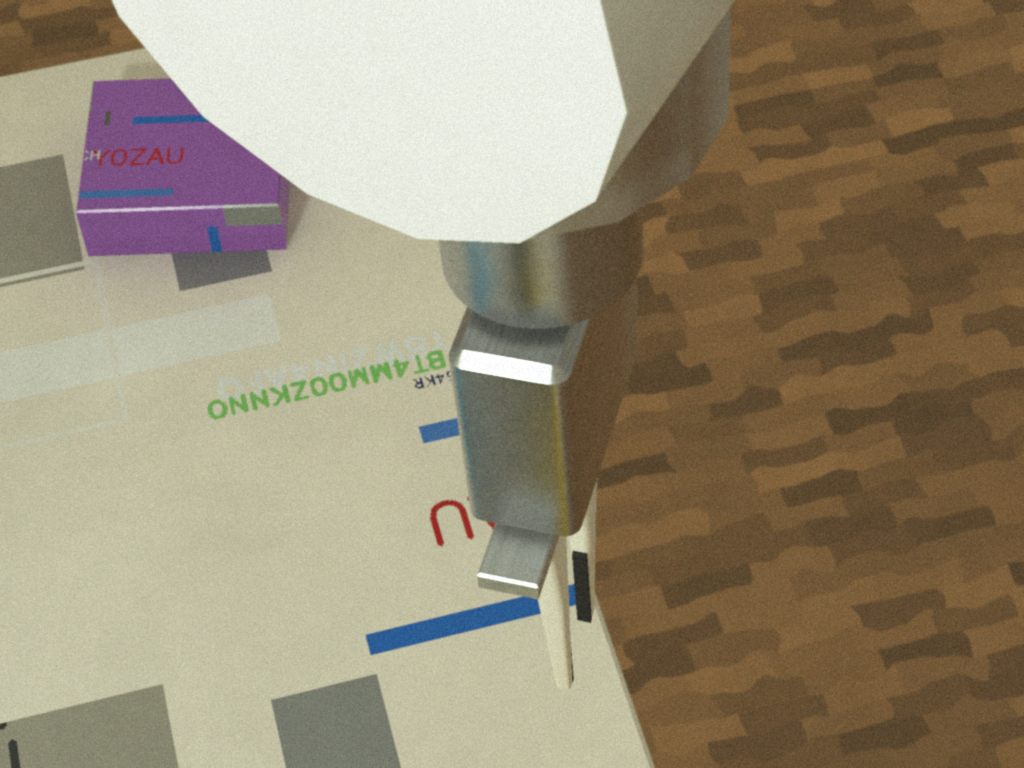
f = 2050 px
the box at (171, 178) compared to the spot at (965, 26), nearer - the box at (171, 178)
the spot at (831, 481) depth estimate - 1.9 m
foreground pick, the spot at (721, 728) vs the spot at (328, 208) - the spot at (328, 208)
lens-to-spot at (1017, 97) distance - 2.2 m
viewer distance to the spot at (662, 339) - 2.0 m
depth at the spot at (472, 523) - 0.8 m
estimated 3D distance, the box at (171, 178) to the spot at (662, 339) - 1.2 m
